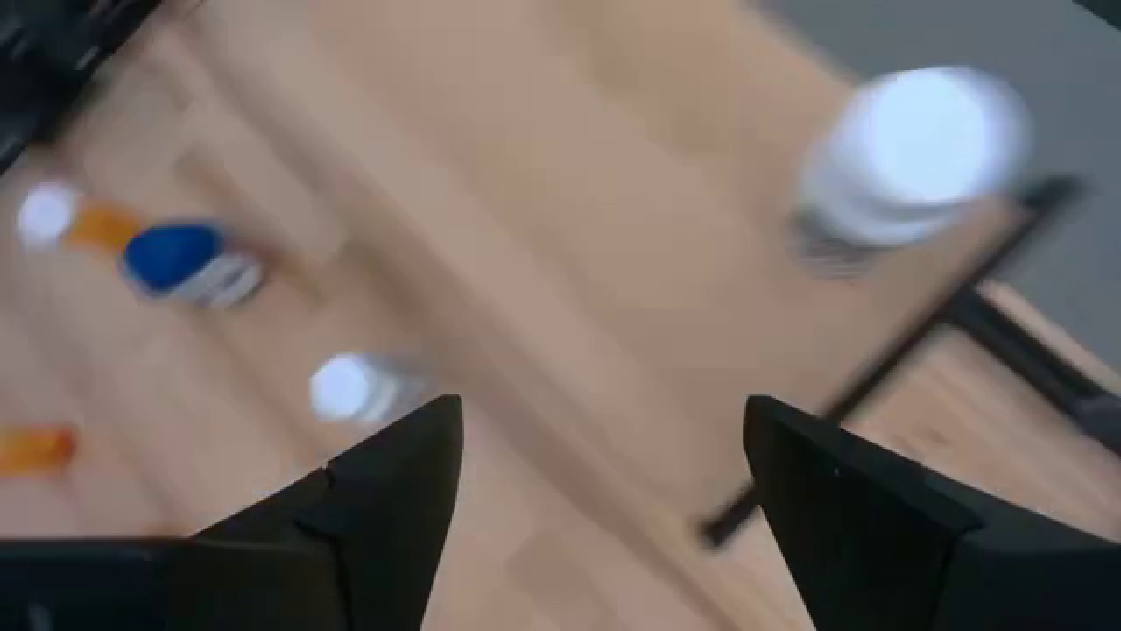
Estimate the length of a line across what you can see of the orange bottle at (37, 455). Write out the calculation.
Real size ≈ 3.7 cm
Endpoints: (36, 426), (39, 472)
Apparent size = √((39 − 36)² + (472 − 426)²) = 46 px
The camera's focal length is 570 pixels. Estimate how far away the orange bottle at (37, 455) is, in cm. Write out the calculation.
Depth = focal length × real size / apparent size = 570 × 3.7 / 46 = 45.8 cm
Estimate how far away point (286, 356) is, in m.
0.460
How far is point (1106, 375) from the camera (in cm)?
35.2
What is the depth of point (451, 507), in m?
0.097
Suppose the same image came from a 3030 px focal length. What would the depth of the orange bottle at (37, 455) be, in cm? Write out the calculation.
Depth = focal length × real size / apparent size = 3030 × 3.7 / 46 = 243.7 cm
